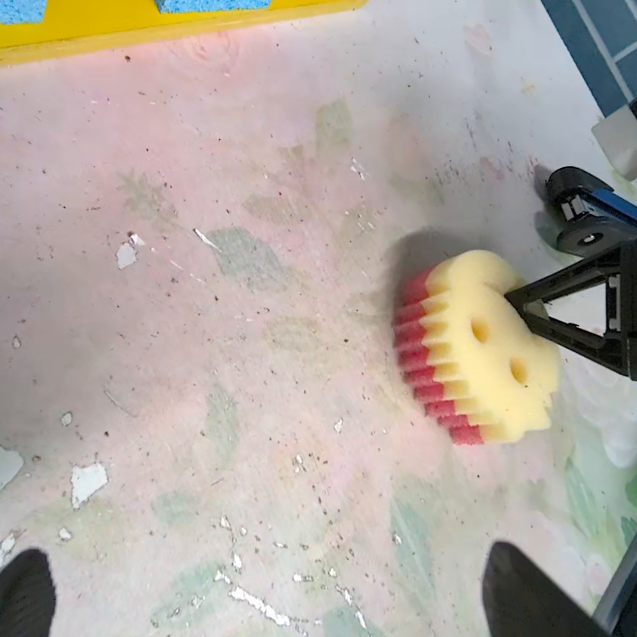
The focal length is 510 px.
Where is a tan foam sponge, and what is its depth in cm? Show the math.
Position in the image: (481, 371)
Endpoints: (412, 388), (527, 327)
Size in pixels = sqrt((527 - 412)^2 + (388 - 327)^2) = 130 px
Real size ≈ 7.4 cm
Depth = focal length * real size / size in pixels = 510 * 7.4 / 130 = 29.0 cm
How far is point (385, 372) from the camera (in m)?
0.297
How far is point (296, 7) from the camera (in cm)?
33.7
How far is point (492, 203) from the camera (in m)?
0.400
